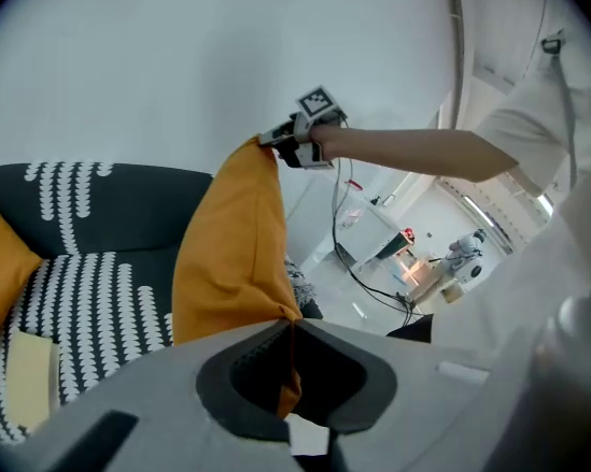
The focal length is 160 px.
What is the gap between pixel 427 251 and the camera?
412.2 cm

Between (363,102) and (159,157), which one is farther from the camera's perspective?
(363,102)

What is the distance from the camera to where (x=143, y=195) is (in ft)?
1.338

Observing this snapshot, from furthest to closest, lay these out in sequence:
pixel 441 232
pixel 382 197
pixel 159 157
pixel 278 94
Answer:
pixel 441 232 > pixel 382 197 > pixel 278 94 > pixel 159 157

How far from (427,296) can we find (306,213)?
2.440m

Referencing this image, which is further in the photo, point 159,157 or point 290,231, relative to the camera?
point 290,231

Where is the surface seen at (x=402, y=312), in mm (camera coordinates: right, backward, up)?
(1604, -2054, -1131)

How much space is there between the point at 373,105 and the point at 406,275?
3.582m

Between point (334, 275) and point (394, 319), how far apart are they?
42.85 inches

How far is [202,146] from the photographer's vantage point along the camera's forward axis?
1.650 feet

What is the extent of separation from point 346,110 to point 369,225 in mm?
1270

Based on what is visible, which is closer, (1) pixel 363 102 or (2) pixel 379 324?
(1) pixel 363 102

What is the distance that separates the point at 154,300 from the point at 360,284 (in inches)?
84.14

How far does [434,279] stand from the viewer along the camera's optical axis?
74.98 inches

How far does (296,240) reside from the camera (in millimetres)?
1070

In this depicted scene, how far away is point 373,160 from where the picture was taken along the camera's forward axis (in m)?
0.271

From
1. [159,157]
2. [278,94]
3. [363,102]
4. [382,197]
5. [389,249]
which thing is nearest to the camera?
[159,157]

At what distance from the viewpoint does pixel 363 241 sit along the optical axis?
180.4 cm

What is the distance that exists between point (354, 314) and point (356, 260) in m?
0.632

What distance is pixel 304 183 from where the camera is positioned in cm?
97.9

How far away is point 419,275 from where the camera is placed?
333.0 cm

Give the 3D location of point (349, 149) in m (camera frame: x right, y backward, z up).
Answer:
(0.100, -0.277, 0.160)

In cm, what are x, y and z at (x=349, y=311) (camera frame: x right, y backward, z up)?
(57.5, -158.3, -79.6)
